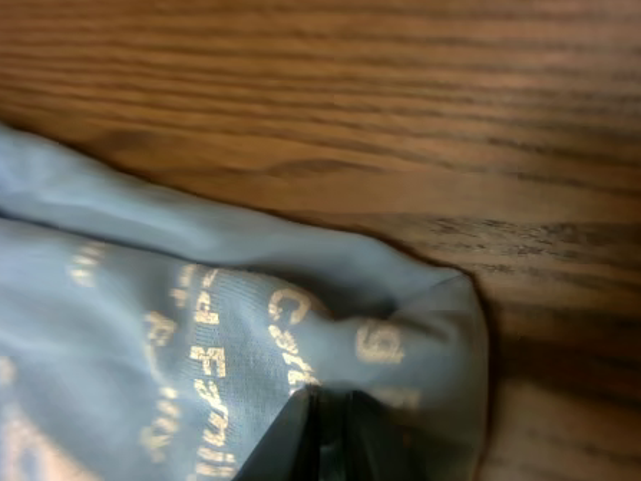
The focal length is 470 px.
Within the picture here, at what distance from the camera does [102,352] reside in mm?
143

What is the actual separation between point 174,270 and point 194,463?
0.054m

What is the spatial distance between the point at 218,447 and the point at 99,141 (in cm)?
10.9

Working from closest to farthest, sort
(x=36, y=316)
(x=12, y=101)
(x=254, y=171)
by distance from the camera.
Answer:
(x=254, y=171) < (x=36, y=316) < (x=12, y=101)

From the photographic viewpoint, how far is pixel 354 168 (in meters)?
0.117

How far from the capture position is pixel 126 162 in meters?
0.157

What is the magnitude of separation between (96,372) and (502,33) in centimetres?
14.6

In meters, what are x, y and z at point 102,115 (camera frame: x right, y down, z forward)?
(-0.075, -0.043, 0.160)

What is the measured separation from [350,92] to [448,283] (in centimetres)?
5.2

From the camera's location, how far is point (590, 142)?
9.2 cm

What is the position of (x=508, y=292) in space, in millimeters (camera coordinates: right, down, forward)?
(42, 11, 102)

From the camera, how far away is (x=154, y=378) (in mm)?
133

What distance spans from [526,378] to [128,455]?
0.117 metres

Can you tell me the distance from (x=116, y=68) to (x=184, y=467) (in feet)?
0.415

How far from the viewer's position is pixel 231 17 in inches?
5.15

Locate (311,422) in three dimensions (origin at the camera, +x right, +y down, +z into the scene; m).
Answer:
(-0.001, 0.032, 0.081)

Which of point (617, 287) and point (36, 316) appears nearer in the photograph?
point (617, 287)

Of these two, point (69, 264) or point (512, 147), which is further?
point (69, 264)

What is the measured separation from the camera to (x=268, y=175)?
13.0 centimetres

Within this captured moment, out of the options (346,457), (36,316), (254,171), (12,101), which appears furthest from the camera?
(12,101)

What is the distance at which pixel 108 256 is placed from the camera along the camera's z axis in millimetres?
142

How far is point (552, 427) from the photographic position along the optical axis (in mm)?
100
